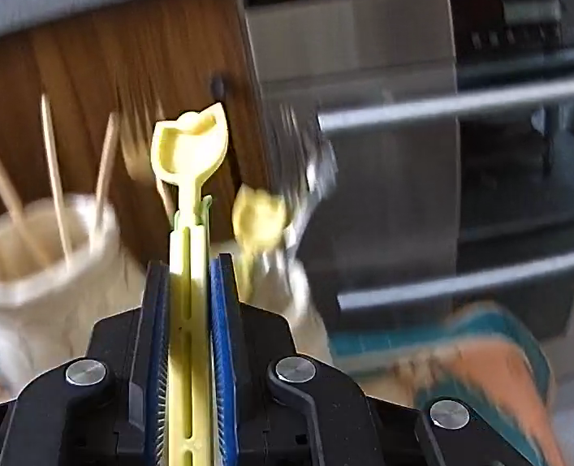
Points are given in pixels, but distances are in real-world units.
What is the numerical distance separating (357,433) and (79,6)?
44.4cm

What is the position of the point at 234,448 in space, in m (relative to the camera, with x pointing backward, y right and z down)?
(-0.074, -0.007, 0.034)

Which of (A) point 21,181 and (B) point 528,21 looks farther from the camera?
(A) point 21,181

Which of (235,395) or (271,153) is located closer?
(235,395)

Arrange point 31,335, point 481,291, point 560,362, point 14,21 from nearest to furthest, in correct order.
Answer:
point 31,335, point 14,21, point 481,291, point 560,362

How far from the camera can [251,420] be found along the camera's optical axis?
0.078m

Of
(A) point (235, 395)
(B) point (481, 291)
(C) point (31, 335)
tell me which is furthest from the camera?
(B) point (481, 291)

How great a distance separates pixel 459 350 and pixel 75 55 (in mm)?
432

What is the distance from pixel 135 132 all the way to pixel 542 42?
0.436 meters

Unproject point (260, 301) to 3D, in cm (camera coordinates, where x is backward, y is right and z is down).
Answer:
(-24.3, -1.2, 3.3)

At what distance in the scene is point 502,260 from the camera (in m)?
0.584

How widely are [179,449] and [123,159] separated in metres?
0.446

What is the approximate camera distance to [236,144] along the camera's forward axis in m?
0.489

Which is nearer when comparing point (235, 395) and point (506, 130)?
point (235, 395)

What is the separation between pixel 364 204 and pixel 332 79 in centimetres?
14.1

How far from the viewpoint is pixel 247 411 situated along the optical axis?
79mm

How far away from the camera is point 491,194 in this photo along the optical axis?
53.5 cm

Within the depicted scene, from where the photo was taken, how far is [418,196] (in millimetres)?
530

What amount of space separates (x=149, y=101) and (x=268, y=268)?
0.978ft

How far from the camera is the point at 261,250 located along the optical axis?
0.245 m

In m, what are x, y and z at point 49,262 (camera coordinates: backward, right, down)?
(-0.246, -0.125, 0.019)

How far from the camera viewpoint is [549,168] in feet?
1.704

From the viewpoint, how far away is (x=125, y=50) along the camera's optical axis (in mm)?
442
